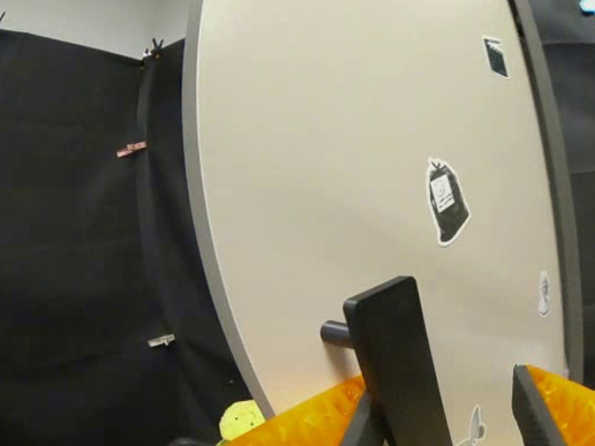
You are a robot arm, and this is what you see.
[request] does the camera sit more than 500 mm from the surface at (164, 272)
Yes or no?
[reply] yes
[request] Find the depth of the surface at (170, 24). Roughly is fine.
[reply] approximately 116 cm
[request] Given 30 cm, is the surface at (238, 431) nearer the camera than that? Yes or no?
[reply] no
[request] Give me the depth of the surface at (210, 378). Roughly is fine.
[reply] approximately 110 cm
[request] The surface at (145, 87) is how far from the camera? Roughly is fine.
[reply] approximately 114 cm
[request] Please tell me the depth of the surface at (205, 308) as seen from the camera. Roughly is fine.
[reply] approximately 109 cm
